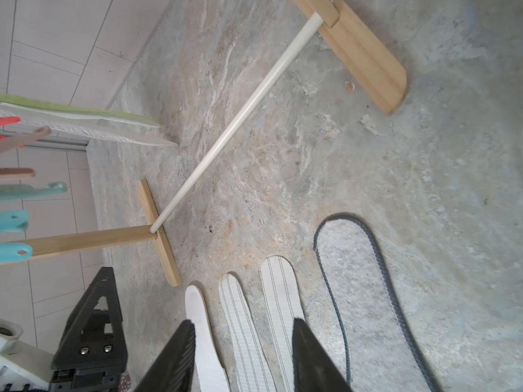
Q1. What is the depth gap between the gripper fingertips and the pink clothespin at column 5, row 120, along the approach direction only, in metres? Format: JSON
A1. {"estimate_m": 0.170}

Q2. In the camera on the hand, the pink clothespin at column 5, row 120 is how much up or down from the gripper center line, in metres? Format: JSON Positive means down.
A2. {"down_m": -0.048}

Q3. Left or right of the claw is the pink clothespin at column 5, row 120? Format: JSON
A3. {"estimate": "left"}

